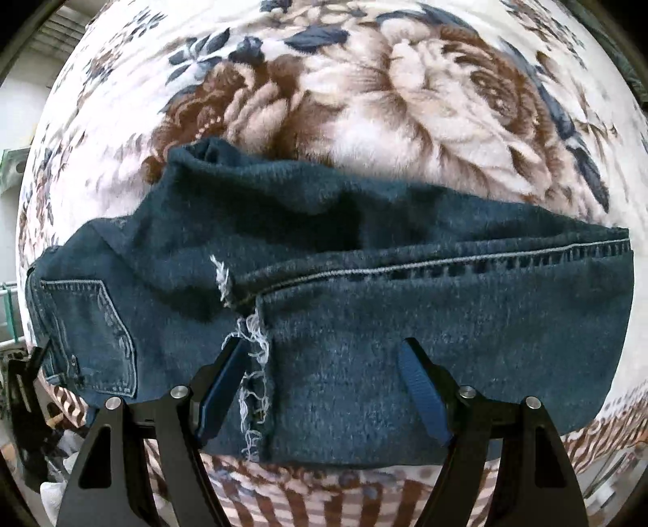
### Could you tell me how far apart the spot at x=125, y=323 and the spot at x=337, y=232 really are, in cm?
18.9 centimeters.

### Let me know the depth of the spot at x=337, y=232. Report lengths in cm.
13.9 centimeters.

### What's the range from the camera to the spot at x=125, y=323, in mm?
159 millimeters.

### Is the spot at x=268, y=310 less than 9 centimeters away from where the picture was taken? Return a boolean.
False

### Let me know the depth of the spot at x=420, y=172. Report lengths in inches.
5.5 inches.

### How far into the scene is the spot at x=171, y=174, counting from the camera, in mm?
143 millimeters.

